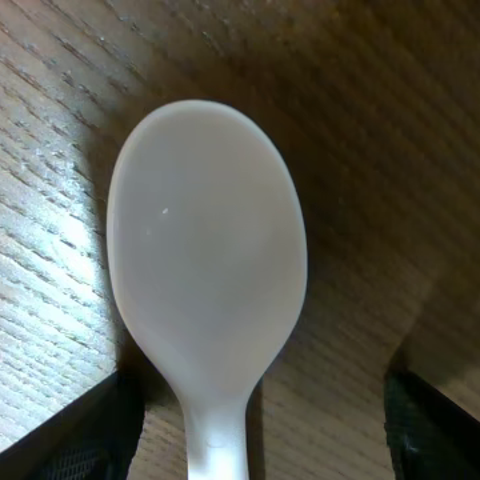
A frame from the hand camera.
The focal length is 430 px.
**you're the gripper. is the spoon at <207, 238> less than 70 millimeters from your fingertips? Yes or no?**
yes

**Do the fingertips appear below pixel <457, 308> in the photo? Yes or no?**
yes

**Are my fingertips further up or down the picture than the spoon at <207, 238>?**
down

